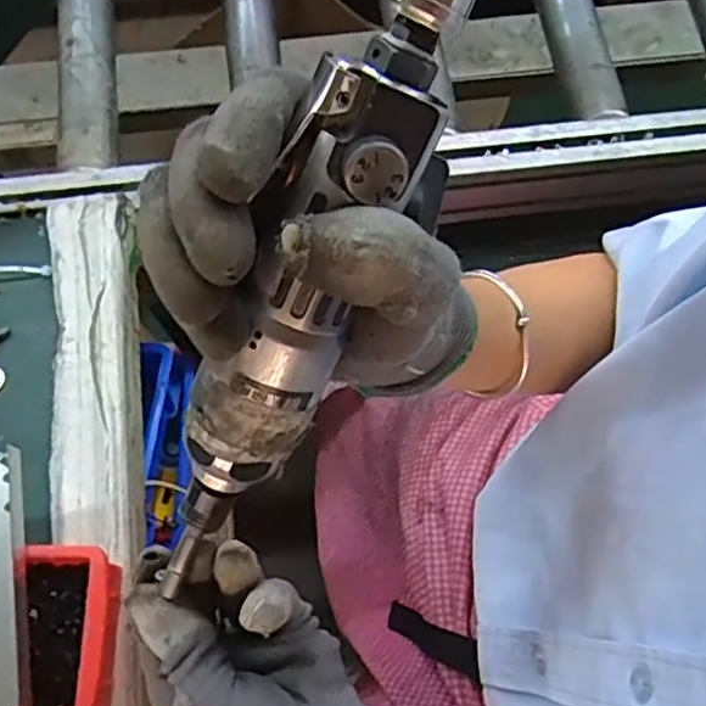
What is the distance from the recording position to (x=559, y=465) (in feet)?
1.20

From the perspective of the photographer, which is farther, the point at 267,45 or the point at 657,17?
the point at 657,17

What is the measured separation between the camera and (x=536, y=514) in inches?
15.00

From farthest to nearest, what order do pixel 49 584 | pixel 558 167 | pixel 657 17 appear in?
pixel 657 17 > pixel 558 167 > pixel 49 584

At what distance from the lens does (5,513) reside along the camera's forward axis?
41.4 cm

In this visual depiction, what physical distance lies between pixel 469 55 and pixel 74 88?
1.693 feet

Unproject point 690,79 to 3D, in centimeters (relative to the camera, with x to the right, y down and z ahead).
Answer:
(43.9, -35.5, 93.3)

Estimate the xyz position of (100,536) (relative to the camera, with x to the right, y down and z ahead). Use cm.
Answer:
(-16.0, 11.6, 46.2)

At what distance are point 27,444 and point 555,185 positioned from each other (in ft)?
1.51

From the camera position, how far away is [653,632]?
26.9cm

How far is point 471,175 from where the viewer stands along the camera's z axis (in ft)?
1.93

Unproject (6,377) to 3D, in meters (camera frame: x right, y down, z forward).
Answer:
(-0.239, 0.017, 0.502)

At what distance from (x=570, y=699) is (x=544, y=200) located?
43.9cm

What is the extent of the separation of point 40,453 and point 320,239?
0.37 metres

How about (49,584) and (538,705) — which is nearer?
(538,705)

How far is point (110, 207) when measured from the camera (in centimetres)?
54.3

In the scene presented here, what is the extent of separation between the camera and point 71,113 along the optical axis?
0.63 meters

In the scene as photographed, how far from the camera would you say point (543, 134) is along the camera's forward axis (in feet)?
1.96

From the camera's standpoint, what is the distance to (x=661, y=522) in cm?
27.4

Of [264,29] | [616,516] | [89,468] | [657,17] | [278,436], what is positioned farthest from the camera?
[657,17]

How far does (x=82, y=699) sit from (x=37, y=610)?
0.194 ft

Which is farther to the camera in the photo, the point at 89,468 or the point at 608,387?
the point at 89,468

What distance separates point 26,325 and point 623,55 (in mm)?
816
